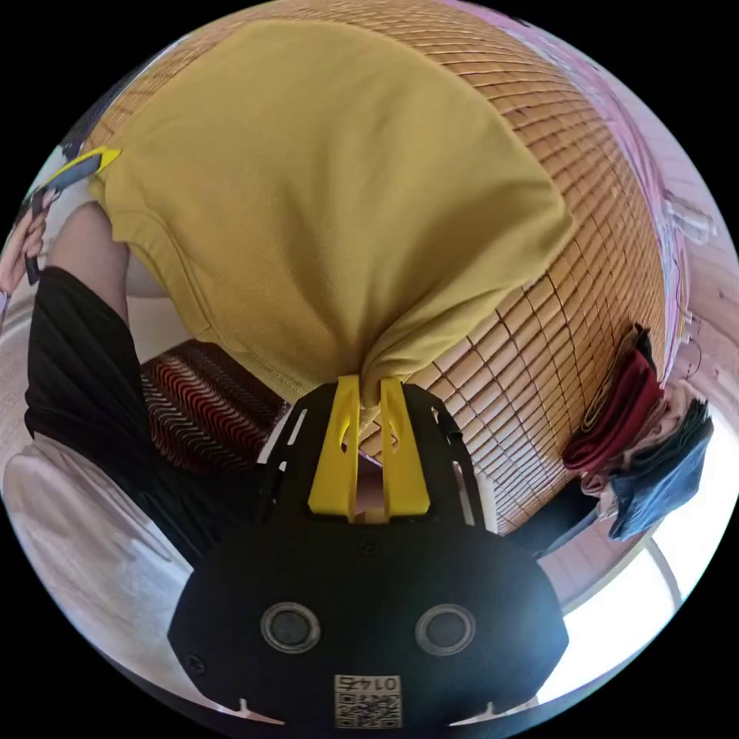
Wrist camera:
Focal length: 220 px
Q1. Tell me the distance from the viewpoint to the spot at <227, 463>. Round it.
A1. The distance from the camera to the spot at <227, 463> is 14 inches.

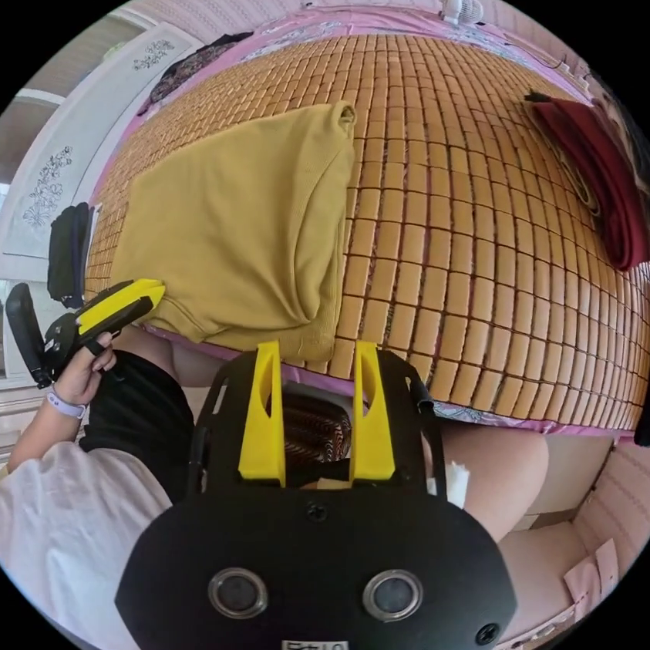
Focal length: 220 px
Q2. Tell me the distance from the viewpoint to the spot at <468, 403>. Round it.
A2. The distance from the camera to the spot at <468, 403> is 8 inches.

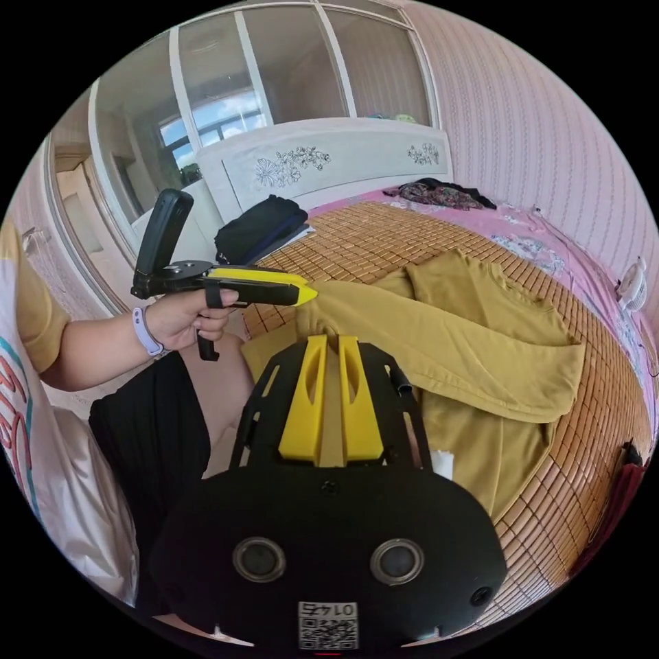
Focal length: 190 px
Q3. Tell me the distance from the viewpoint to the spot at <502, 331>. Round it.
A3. The distance from the camera to the spot at <502, 331> is 13 inches.

